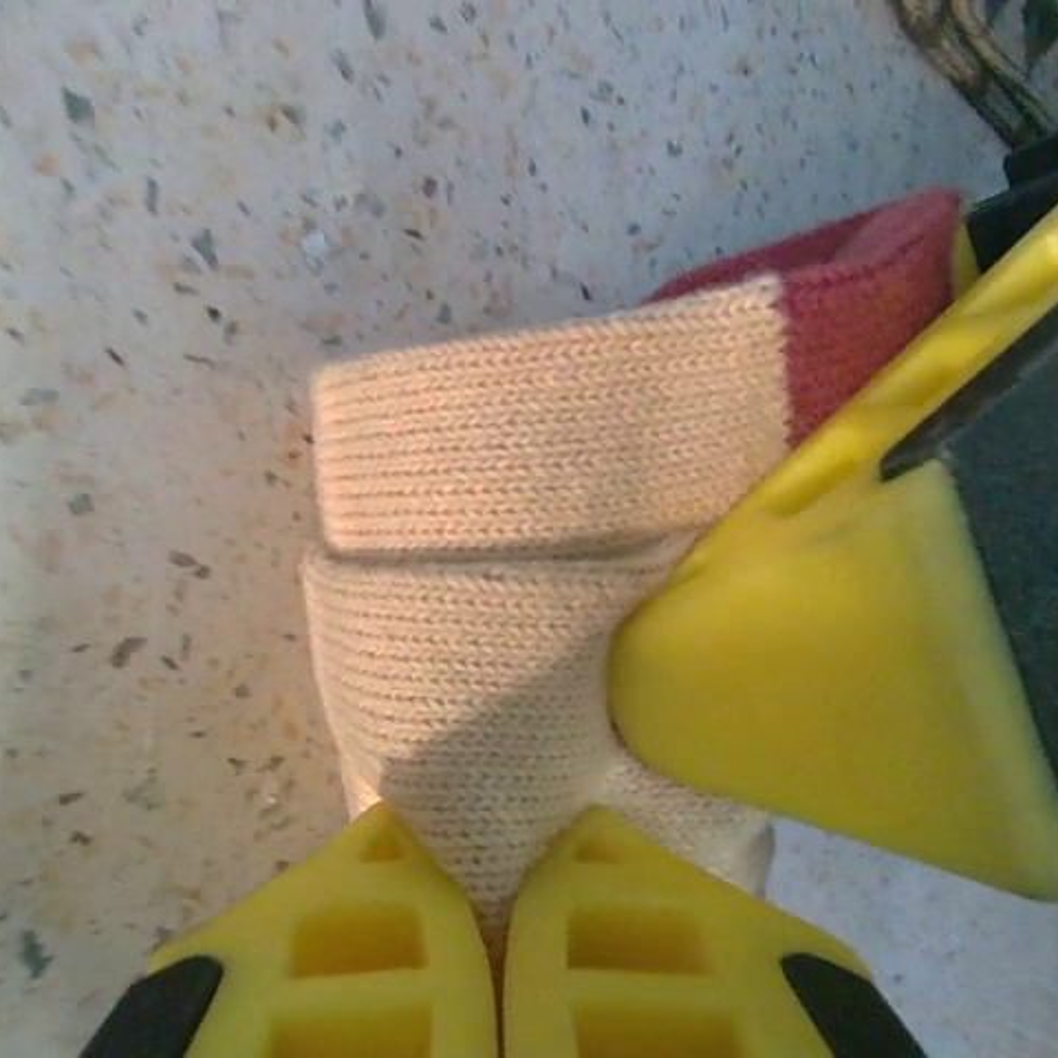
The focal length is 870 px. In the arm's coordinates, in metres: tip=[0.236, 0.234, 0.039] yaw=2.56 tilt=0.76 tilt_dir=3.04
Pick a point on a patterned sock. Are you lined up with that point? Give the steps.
Patterned sock: pixel (1048, 49)
Spot straight below the gripper: (349, 771)
Gap right in the picture: about 0.198 m
Gap up in the picture: about 0.138 m
Picture right, in the arm's axes = (cos(yaw), sin(yaw)) = (cos(2.56), sin(2.56)) = (-0.836, 0.549)
Picture up, in the arm's axes = (-sin(yaw), cos(yaw)) = (-0.549, -0.836)
Move = gap right * picture right + gap up * picture up = 0.198 * (-0.836, 0.549) + 0.138 * (-0.549, -0.836) = (-0.241, -0.007) m
Goal = tip + move = (0.236, 0.234) + (-0.241, -0.007) = (-0.005, 0.227) m
Distance to move = sqrt((-0.241)^2 + (-0.007)^2) = 0.241 m
Lined up (within 0.02 m)? 0.241 >= 0.02, so no
